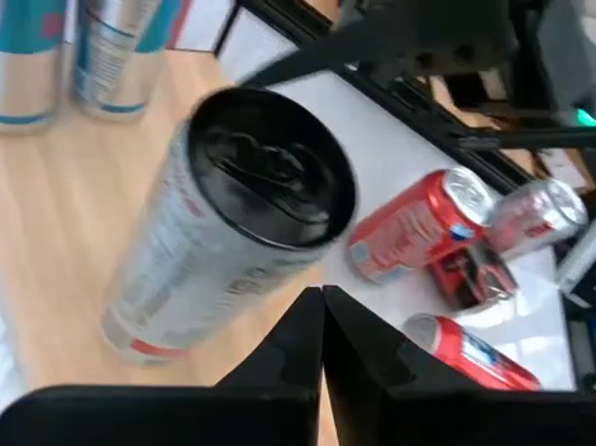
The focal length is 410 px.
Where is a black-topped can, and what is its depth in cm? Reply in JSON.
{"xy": [252, 204], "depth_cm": 11.3}
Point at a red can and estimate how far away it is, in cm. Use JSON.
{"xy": [425, 225], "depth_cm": 31.6}
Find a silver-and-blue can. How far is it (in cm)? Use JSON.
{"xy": [10, 29], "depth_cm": 18.1}
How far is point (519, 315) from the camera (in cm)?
49.3
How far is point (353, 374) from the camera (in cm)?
7.2
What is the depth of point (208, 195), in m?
0.107
